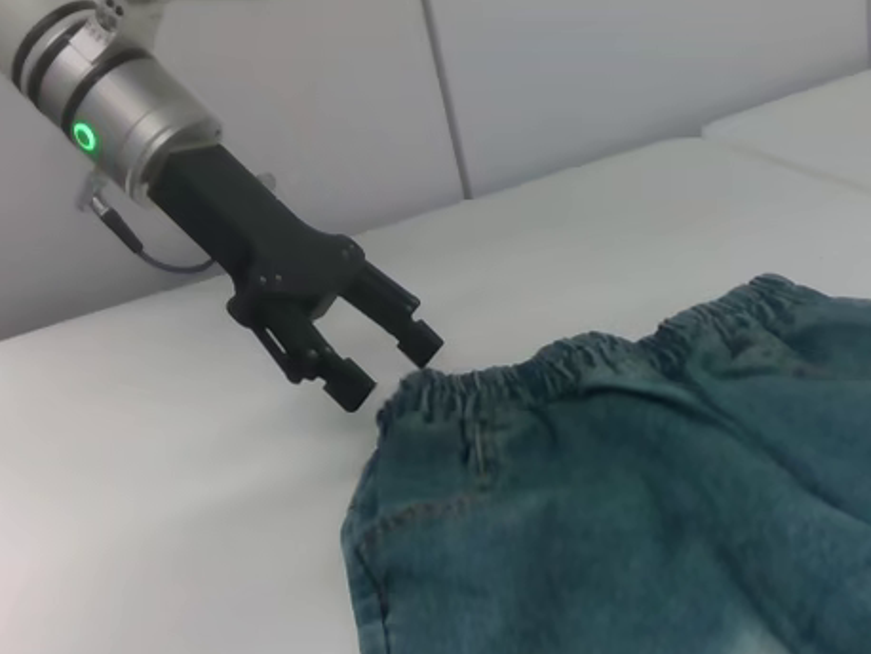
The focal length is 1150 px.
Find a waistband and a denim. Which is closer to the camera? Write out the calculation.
Waistband: pixel (763, 303), depth ≈ 59.7 cm
Denim: pixel (755, 584), depth ≈ 42.3 cm
Depths: 42.3 < 59.7
Closer to the camera: denim
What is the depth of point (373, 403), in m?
0.62
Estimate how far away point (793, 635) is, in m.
0.40
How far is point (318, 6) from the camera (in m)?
0.81
